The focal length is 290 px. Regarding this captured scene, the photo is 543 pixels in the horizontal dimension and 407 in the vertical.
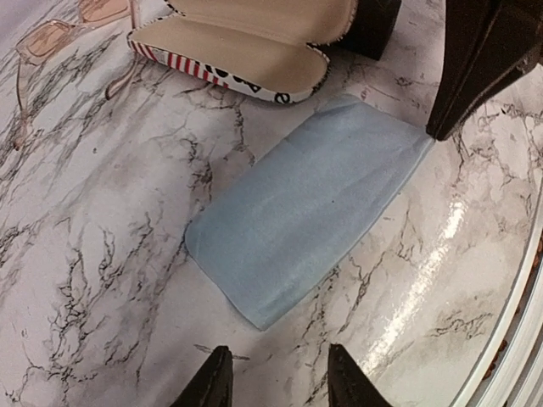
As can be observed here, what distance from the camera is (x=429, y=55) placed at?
0.185m

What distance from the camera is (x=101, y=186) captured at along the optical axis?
165 mm

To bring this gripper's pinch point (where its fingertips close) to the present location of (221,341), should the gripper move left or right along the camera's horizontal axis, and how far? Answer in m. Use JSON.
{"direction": "left", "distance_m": 0.029}

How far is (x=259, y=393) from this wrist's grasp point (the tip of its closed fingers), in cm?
5.0

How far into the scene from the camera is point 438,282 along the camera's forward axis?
0.134 m

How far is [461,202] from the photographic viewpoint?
0.147 meters

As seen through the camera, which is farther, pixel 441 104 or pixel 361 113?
pixel 361 113

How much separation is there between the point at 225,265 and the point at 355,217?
0.233ft

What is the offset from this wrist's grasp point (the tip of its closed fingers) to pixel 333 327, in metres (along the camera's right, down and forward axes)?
(0.027, 0.005, 0.039)

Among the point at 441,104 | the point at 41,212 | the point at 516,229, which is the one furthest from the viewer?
the point at 41,212

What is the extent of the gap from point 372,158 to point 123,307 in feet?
0.534

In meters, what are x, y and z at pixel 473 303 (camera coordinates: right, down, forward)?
(0.109, 0.053, 0.128)

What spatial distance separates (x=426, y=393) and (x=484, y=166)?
143mm

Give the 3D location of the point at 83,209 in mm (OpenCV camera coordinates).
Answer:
(-128, 0, 161)

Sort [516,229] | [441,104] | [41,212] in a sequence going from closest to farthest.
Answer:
[441,104] < [516,229] < [41,212]

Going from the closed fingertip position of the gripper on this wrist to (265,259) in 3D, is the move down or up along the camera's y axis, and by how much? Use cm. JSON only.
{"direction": "up", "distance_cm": 2.8}

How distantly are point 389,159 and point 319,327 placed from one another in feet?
0.318

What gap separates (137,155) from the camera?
170 millimetres

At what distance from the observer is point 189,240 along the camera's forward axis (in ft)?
0.491

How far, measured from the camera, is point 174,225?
0.153 m

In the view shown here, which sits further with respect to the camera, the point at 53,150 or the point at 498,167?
the point at 53,150

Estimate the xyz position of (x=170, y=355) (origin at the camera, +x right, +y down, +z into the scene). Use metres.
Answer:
(-0.056, 0.077, 0.131)

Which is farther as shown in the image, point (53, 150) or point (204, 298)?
point (53, 150)

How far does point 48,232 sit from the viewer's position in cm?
15.7

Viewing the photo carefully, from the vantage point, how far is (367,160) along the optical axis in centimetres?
15.2

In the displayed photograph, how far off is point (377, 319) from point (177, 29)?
0.802 feet

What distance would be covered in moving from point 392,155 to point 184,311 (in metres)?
0.141
